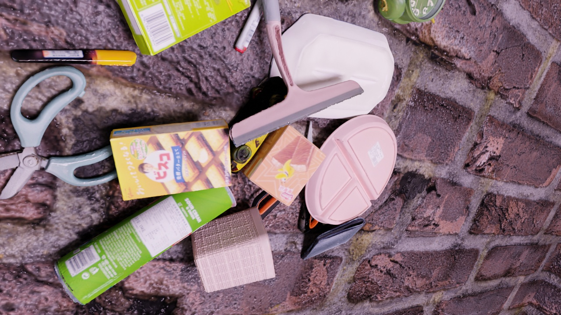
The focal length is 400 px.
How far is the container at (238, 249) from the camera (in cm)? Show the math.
Opposite edges: (193, 258), (269, 241)
Physical size ≈ 12.0 cm
Apparent size = √((269 - 193)² + (258 - 241)²) = 78 px
Depth = focal length · physical size / apparent size = 400 · 12.0 / 78 = 61.5 cm
